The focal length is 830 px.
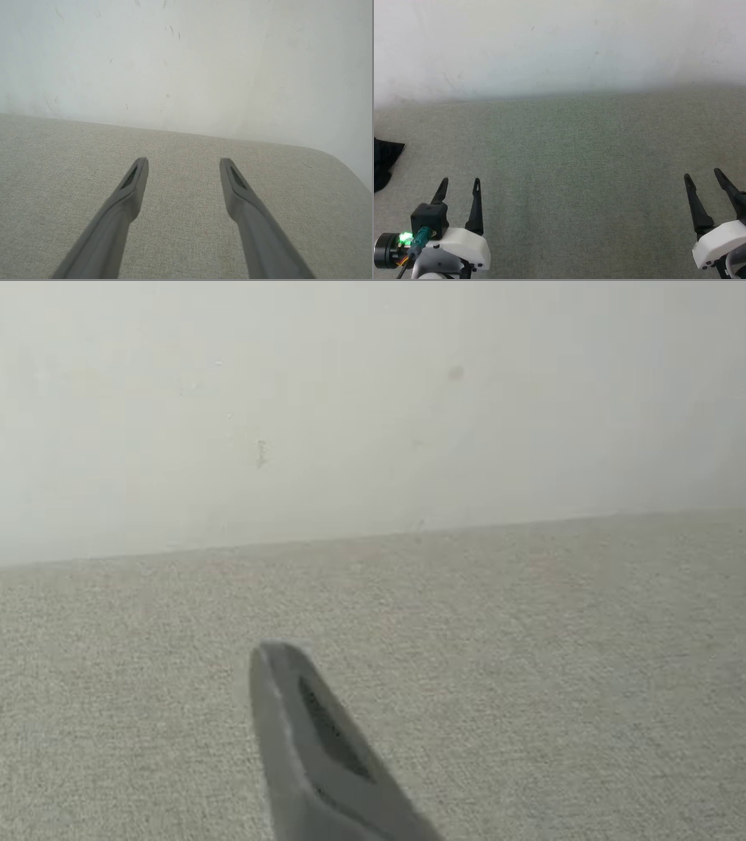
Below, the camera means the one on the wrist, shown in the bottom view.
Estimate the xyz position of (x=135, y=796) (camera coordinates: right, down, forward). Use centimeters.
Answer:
(-7.8, 8.0, 27.0)

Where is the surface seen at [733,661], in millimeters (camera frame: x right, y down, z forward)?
(140, 41, 387)

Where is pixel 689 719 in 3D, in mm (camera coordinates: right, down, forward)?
(111, 58, 347)

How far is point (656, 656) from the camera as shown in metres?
0.38

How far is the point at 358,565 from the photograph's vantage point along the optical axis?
1.422 ft

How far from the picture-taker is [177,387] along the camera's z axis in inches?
20.40

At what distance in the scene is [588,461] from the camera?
25.86 inches

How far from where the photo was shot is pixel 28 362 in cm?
47.5

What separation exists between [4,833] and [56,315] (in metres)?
0.33

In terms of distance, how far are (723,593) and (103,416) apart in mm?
350

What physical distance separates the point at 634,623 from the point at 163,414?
0.970 feet

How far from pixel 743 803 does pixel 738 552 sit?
7.97 inches

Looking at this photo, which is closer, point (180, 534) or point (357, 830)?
point (357, 830)

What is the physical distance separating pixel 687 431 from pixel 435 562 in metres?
0.31

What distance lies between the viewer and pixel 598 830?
290 millimetres

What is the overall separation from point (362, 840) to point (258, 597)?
32.3 centimetres

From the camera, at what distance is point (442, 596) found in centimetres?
41.3

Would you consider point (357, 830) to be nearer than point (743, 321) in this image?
Yes

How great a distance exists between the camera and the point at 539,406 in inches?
24.25

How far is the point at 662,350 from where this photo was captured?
0.62 metres
